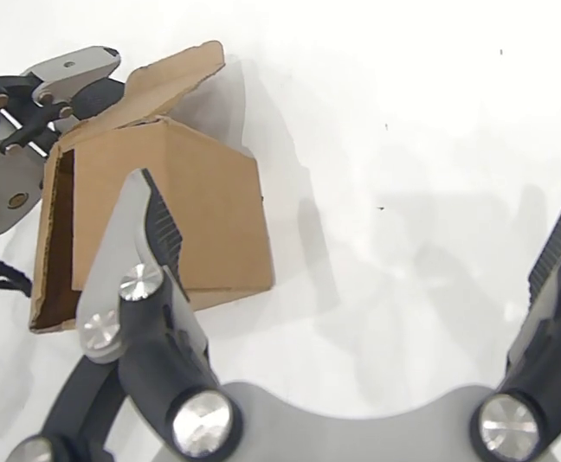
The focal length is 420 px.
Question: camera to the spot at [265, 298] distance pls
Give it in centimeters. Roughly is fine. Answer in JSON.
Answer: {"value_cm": 25}

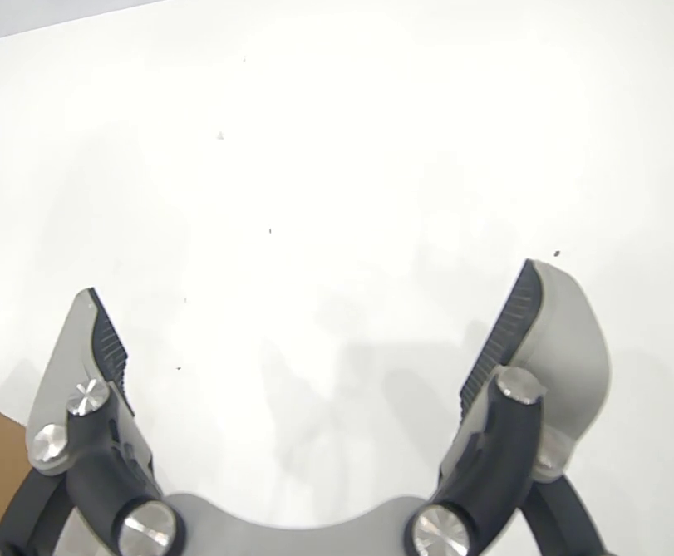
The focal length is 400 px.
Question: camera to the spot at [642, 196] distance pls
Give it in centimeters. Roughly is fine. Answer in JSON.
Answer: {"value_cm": 22}

